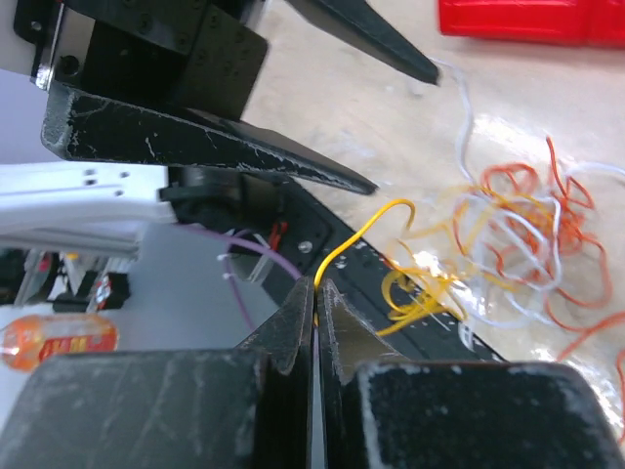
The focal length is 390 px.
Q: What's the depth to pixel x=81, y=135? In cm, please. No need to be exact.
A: Its depth is about 11 centimetres.
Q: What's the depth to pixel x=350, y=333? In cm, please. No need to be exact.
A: Its depth is about 9 centimetres.
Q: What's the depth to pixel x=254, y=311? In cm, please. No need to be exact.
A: Its depth is about 48 centimetres.
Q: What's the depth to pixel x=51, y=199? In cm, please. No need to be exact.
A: Its depth is about 34 centimetres.
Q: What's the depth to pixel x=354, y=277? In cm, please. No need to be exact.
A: Its depth is about 40 centimetres.
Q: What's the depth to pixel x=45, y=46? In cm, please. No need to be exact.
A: Its depth is about 11 centimetres.
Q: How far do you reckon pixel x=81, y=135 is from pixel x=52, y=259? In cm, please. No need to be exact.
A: About 140 centimetres, straight-line.
